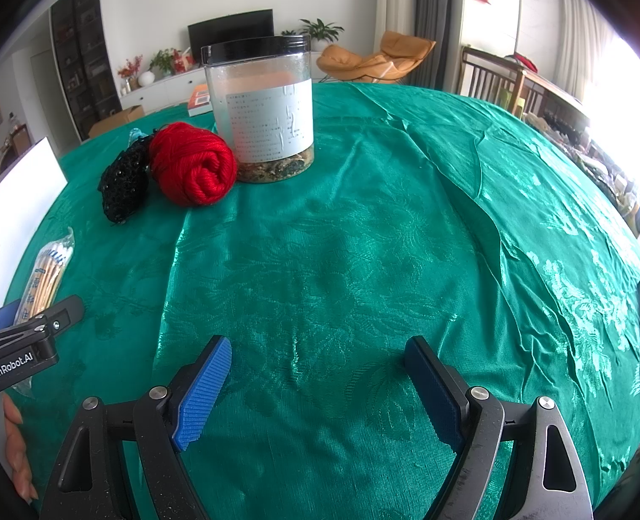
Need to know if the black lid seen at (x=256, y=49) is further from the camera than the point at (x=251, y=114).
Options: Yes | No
No
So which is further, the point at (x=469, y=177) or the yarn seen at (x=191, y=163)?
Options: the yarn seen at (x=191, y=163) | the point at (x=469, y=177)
the point at (x=469, y=177)
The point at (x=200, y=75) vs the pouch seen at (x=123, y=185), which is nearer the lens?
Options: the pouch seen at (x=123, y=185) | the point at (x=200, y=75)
the pouch seen at (x=123, y=185)
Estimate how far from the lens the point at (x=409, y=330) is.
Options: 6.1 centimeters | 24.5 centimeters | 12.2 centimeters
12.2 centimeters
